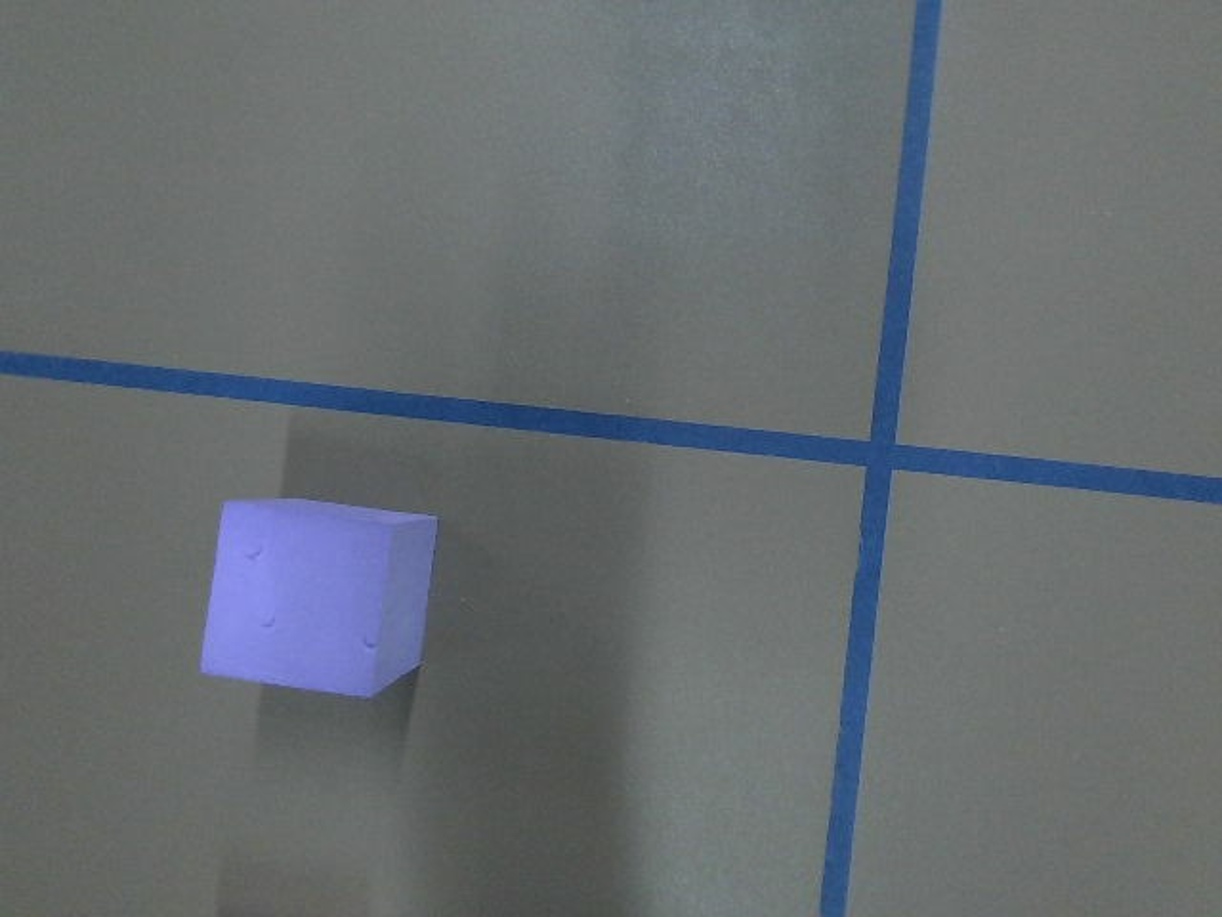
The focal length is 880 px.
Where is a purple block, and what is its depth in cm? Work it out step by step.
Position in the image: (319, 583)
Opposite edges: (212, 583), (425, 609)
Size in the image = sqrt((425 - 212)^2 + (609 - 583)^2) = 215 px
Real size ≈ 7.9 cm
Distance = focal length * real size / size in the image = 880 * 7.9 / 215 = 32.3 cm
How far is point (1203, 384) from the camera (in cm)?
34.6
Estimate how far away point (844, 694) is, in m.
0.351
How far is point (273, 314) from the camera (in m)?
0.371
